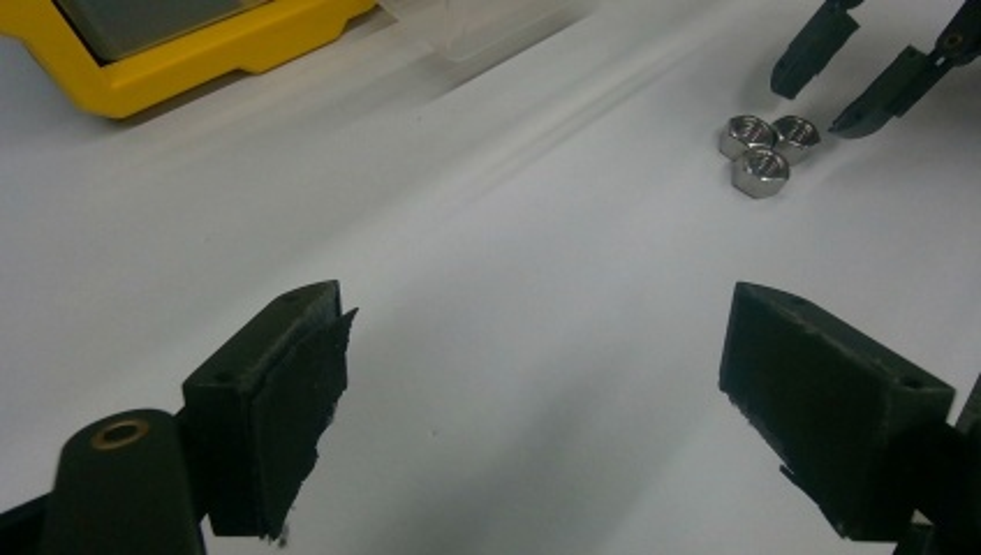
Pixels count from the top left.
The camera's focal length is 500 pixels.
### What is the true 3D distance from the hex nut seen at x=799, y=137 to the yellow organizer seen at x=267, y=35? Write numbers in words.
twenty-seven centimetres

